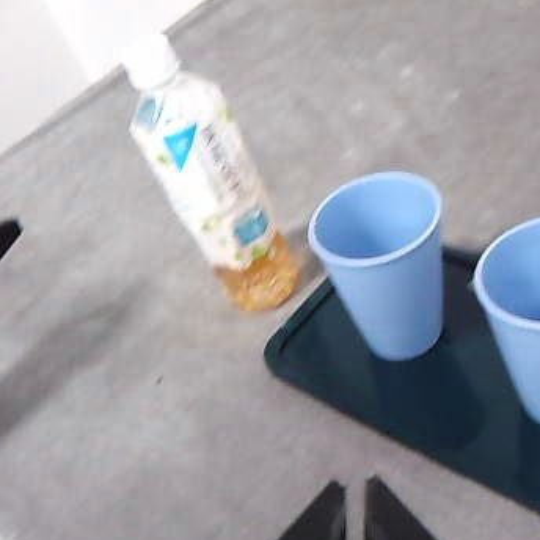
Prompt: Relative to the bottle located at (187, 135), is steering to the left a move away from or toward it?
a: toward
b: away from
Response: a: toward

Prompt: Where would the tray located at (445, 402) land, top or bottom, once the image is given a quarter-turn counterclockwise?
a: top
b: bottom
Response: a: top

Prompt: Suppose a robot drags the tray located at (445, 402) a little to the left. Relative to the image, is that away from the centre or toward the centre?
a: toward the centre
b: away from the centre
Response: a: toward the centre

